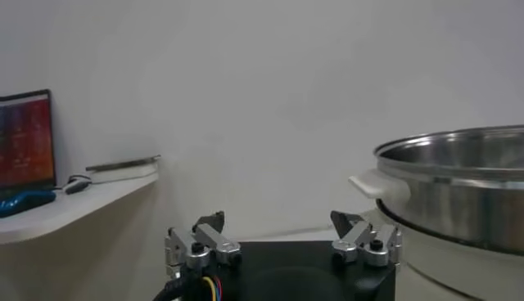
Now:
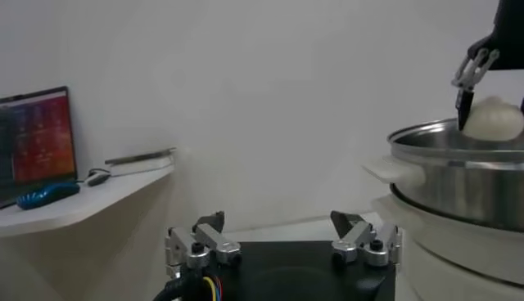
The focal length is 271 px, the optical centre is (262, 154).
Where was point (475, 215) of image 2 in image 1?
[461, 234]
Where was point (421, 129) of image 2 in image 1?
[408, 142]
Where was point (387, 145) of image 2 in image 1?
[374, 158]
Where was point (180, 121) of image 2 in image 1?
[166, 128]
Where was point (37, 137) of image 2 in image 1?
[15, 140]
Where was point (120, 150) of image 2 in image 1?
[103, 157]
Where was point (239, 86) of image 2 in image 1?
[227, 94]
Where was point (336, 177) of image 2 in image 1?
[324, 189]
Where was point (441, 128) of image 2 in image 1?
[429, 142]
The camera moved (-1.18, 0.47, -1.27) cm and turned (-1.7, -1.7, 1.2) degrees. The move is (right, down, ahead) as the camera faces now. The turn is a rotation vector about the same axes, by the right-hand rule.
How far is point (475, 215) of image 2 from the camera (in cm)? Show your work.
Same point in image 1: (461, 234)
Lens distortion: small
Without the rotation = (461, 234) rotated by (1.7, 1.7, -1.2) degrees = (474, 223)
Parallax in y = 223 − 215 = 8 px, too small to triangulate
Depth ≈ 25.7 cm
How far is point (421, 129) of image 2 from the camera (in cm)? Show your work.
Same point in image 1: (408, 142)
Lens distortion: small
Without the rotation = (408, 142) rotated by (1.7, 1.7, -1.2) degrees = (418, 130)
Parallax in x = 418 − 421 = -3 px, too small to triangulate
Depth ≈ 43.1 cm
